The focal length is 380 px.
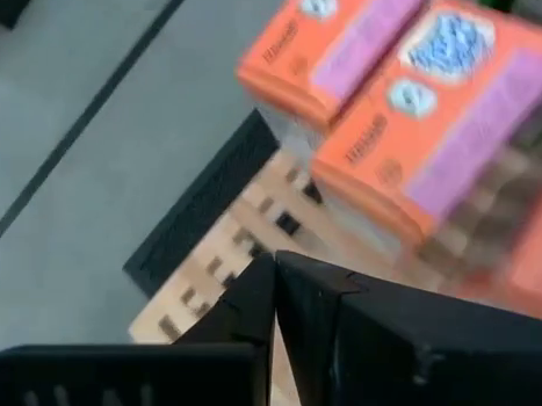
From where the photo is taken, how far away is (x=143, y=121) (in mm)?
1575

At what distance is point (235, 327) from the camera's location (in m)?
0.062

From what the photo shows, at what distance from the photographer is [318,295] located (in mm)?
74

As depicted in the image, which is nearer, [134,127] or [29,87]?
[134,127]

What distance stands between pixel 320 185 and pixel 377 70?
0.138 feet

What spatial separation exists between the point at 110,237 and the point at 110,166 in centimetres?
31.2

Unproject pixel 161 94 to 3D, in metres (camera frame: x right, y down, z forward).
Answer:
(-0.472, -0.468, 1.581)

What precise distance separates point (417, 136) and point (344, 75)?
1.24 inches

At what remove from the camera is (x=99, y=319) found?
4.661 ft

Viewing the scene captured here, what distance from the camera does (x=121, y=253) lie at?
1458 millimetres

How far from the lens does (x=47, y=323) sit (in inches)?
58.34

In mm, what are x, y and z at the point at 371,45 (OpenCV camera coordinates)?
(33, -52, 126)

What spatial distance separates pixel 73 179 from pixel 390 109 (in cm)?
175.5

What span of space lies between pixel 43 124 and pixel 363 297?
2.061 m

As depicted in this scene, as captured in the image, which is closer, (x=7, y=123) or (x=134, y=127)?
(x=134, y=127)

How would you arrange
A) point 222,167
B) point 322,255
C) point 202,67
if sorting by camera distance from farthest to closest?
1. point 202,67
2. point 222,167
3. point 322,255

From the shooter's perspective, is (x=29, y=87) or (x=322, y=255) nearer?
(x=322, y=255)

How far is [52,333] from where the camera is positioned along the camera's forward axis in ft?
4.803

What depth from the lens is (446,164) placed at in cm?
11.1

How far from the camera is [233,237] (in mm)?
255

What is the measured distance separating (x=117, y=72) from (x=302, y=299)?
1.871m

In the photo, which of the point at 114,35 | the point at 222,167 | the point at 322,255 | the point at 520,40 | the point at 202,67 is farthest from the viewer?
the point at 114,35

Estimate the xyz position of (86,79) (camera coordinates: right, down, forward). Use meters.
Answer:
(-0.891, -0.597, 1.731)
